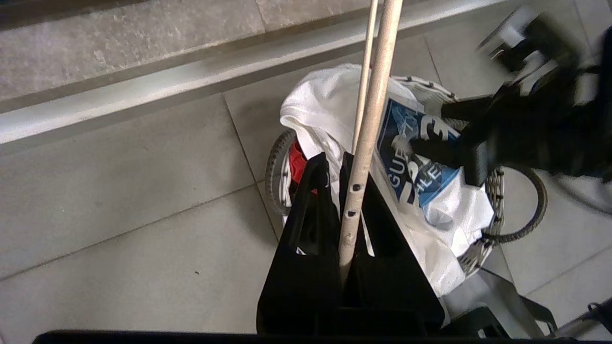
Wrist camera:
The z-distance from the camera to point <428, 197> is 43.4 centimetres.
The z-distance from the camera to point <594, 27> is 107.1 centimetres.
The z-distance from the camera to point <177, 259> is 74.7 centimetres.
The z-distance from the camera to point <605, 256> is 102.4 centimetres.
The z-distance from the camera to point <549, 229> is 97.2 centimetres.
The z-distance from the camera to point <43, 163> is 68.5 centimetres.
